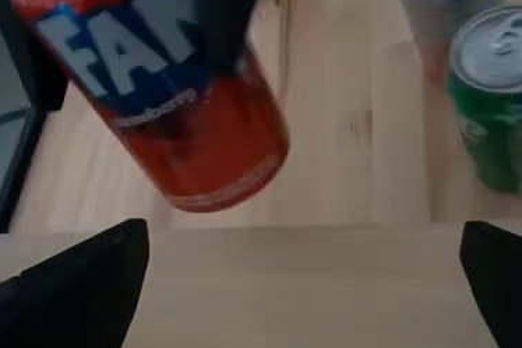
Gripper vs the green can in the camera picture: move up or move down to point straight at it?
up
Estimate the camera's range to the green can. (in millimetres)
209
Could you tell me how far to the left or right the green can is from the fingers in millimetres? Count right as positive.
106
